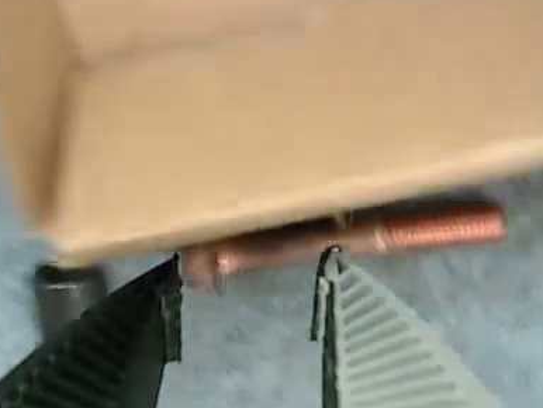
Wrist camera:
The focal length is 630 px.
Give the depth of the spot at pixel 304,315 relative to the camera. -> Looks like 6.5 in.
Which has the lower depth value, the spot at pixel 509,151 or the copper-coloured threaded bolt seen at 356,241? -> The spot at pixel 509,151 is closer to the camera.
Give the depth of the spot at pixel 435,218 relative to the camera. -> Somewhere near 5.9 in.
Camera-to-spot at pixel 494,111 range? -> 3.9 in, roughly.
depth of the spot at pixel 9,172 -> Depth: 3.7 in.
Looking at this photo, what's the depth of the spot at pixel 398,87? -> 4.3 in.
is the camera less than 3.8 in away from the spot at pixel 388,221
Return a boolean. -> false
How distant is the spot at pixel 509,151 from the copper-coloured threaded bolt seen at 356,241? -> Just about 2.3 in.
